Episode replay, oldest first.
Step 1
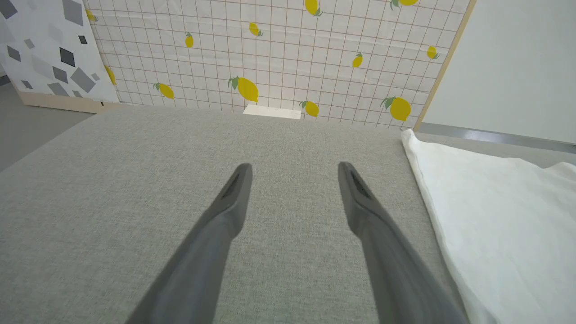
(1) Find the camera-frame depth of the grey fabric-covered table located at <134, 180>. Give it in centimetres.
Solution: Somewhere near 22.3 centimetres.
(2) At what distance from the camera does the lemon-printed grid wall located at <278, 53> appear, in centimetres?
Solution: Close to 75.8 centimetres.
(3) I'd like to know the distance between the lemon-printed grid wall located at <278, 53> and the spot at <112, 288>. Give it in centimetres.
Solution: Roughly 76.1 centimetres.
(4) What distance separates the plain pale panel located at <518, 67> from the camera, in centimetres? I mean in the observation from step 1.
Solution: Close to 84.7 centimetres.
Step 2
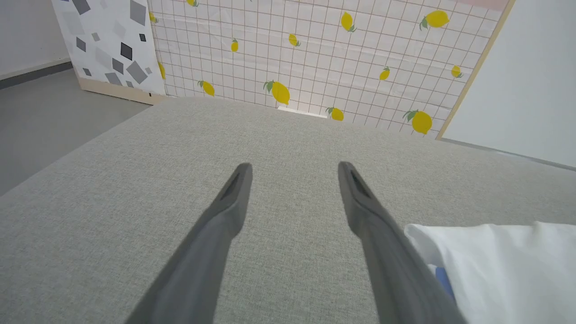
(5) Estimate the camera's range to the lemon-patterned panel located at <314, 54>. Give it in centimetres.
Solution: 82.2 centimetres or so.
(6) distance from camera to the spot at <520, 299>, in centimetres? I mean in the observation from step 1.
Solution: About 15.2 centimetres from the camera.
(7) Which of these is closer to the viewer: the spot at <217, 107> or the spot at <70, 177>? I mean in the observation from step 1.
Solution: Pretty sure it's the spot at <70, 177>.
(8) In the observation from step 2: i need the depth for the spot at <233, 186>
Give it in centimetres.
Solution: It's about 9.2 centimetres away.
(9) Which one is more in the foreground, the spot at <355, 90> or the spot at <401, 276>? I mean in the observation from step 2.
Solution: The spot at <401, 276> is nearer.
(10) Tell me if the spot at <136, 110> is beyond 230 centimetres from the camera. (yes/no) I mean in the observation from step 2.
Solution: No.
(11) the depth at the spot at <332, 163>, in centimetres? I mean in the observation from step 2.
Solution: 30.3 centimetres from the camera.
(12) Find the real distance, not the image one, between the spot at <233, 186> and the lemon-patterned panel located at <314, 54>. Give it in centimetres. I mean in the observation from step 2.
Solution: Best guess: 83.5 centimetres.
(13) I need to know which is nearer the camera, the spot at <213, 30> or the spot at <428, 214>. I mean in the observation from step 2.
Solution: The spot at <428, 214> is in front.
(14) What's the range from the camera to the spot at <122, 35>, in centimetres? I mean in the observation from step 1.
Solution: Close to 76.5 centimetres.
